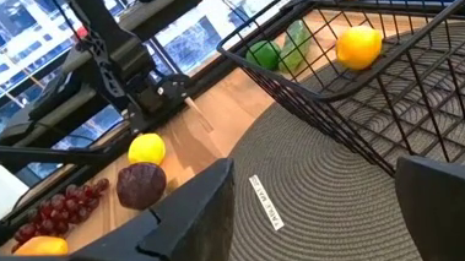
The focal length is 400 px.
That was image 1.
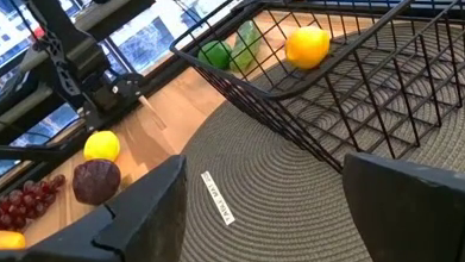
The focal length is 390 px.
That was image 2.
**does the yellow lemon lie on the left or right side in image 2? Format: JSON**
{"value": "right"}

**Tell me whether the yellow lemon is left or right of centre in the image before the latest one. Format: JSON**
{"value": "right"}

